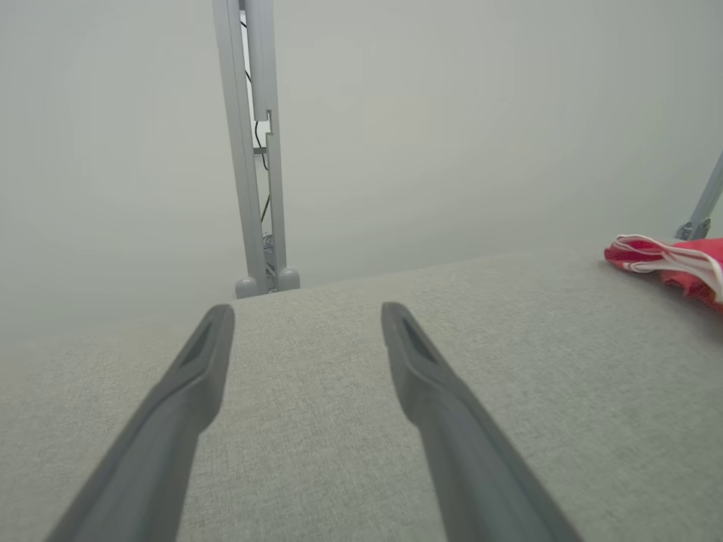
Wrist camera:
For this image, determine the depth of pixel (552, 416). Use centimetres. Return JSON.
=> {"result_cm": 22.4}
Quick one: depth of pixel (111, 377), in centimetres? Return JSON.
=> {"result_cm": 23.6}
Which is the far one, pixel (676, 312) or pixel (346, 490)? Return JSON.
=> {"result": "pixel (676, 312)"}
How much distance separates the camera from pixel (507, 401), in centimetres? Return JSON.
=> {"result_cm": 23.2}
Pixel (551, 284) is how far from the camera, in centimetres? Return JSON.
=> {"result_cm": 38.2}
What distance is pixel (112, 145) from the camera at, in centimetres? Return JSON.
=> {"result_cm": 45.5}
